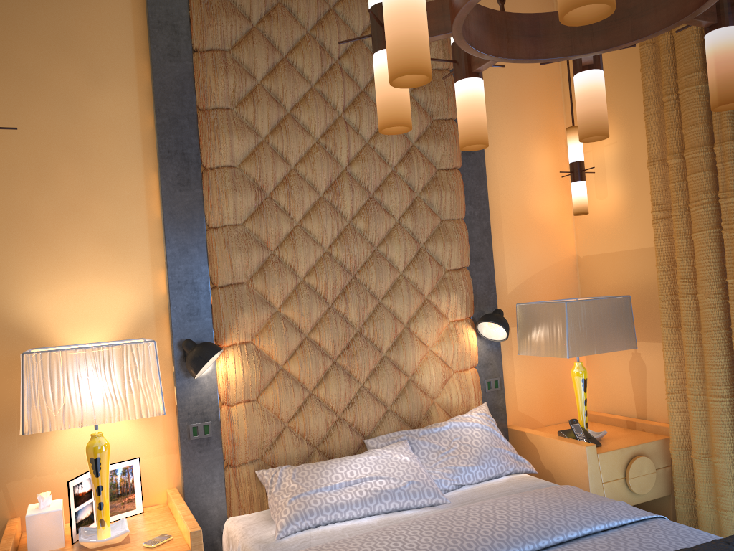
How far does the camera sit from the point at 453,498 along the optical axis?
308 centimetres

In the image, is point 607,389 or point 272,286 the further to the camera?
point 607,389

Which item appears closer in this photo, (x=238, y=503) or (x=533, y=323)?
(x=238, y=503)

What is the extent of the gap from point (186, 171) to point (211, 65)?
539 millimetres

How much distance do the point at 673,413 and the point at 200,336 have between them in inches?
97.3

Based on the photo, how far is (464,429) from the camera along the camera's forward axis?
3.43 meters

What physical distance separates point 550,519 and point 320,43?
2597mm

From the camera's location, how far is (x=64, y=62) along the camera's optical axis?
2.95 m

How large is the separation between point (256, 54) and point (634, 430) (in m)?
2.96

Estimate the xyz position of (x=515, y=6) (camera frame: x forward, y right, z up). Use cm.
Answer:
(407, 95, 180)

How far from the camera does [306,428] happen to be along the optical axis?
325cm

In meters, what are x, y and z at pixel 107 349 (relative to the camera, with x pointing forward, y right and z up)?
(2.43, -0.99, -0.23)

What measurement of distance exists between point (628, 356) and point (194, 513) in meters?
2.62

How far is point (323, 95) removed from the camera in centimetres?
341

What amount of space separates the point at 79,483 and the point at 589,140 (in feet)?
7.80

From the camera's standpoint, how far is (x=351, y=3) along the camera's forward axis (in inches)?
137

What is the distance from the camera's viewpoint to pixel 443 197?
12.0 ft

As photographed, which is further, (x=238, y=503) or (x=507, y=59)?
(x=238, y=503)

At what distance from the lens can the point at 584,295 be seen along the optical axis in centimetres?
414

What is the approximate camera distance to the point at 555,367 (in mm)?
4058

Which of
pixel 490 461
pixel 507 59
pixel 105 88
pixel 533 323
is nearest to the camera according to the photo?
pixel 507 59

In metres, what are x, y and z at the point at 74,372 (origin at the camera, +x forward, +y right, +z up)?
(2.37, -1.09, -0.31)

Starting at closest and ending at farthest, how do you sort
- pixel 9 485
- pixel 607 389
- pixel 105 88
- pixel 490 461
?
pixel 9 485 → pixel 105 88 → pixel 490 461 → pixel 607 389
